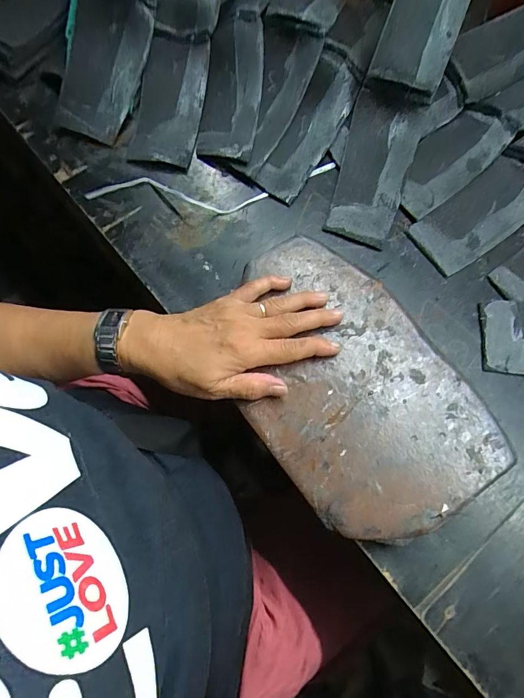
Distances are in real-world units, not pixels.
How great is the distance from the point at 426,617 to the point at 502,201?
39.8cm

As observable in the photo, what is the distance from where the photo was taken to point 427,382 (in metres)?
0.33

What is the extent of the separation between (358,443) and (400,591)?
0.11 m

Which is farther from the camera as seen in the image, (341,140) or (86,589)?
(341,140)

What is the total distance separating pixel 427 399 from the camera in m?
0.33

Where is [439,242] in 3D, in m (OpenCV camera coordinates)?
(0.180, -0.109, 0.395)

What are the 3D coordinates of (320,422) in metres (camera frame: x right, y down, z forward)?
(0.048, 0.061, 0.321)

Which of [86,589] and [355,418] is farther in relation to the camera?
[355,418]

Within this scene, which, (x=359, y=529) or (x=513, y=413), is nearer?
(x=359, y=529)

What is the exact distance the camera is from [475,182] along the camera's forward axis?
41.6 centimetres

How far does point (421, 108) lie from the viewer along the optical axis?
41.0 cm

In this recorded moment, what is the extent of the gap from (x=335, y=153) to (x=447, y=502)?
1.184ft

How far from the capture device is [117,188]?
0.43 metres

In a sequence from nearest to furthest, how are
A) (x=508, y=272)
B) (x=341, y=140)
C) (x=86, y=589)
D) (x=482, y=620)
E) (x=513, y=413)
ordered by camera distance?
(x=86, y=589) < (x=482, y=620) < (x=513, y=413) < (x=508, y=272) < (x=341, y=140)

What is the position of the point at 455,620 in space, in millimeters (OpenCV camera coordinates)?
(146, 205, 293)

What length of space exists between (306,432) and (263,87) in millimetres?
364

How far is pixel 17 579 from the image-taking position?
0.540 ft

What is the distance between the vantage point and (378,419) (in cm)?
32.2

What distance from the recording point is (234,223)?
1.344 ft

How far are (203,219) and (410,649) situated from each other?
0.90 m

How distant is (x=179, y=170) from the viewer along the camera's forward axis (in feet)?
1.43

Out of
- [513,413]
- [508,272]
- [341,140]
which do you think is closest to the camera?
[513,413]

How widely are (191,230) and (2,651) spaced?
355 millimetres
